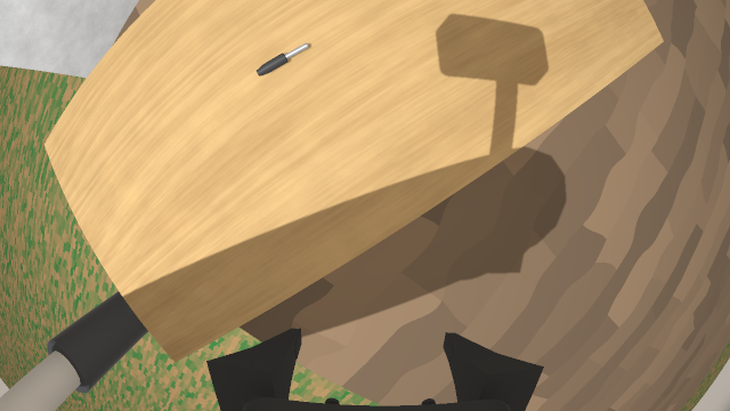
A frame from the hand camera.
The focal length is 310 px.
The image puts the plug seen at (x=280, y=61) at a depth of 7.7 inches.
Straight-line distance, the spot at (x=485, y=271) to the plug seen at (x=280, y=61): 8.7 inches.
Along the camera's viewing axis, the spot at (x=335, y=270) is 9.2 inches out.
